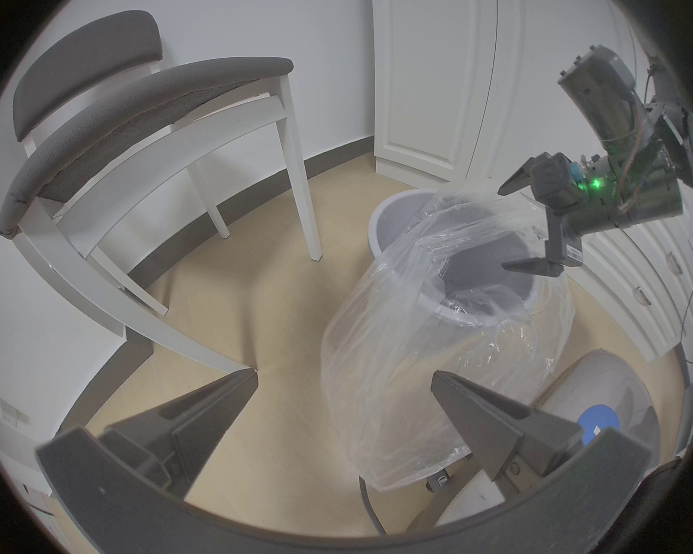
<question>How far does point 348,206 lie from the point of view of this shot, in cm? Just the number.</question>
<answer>67.3</answer>
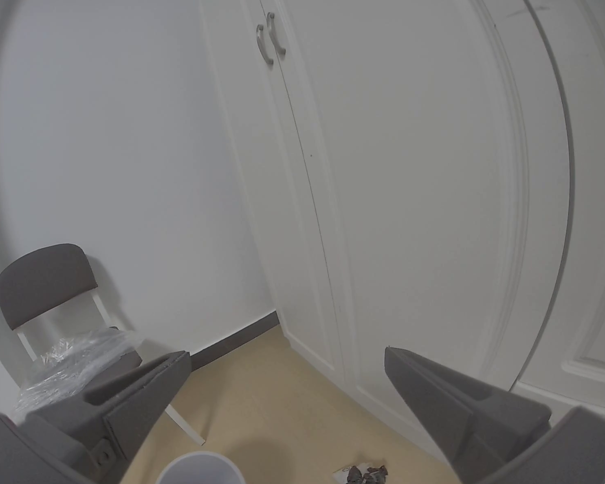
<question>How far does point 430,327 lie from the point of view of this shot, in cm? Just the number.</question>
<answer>30.5</answer>
